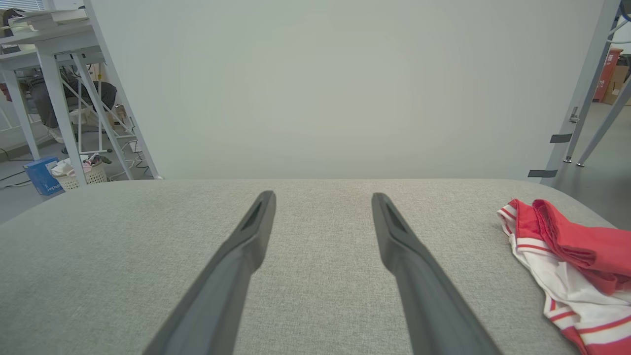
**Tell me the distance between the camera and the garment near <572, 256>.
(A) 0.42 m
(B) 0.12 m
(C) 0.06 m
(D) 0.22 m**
(D) 0.22 m

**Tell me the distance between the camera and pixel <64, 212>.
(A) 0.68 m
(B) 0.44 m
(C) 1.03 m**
(B) 0.44 m

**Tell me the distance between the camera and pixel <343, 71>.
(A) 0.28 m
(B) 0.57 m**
(B) 0.57 m

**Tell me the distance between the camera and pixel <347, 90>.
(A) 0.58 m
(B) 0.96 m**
(A) 0.58 m

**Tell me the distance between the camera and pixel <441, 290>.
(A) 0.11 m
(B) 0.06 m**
(B) 0.06 m

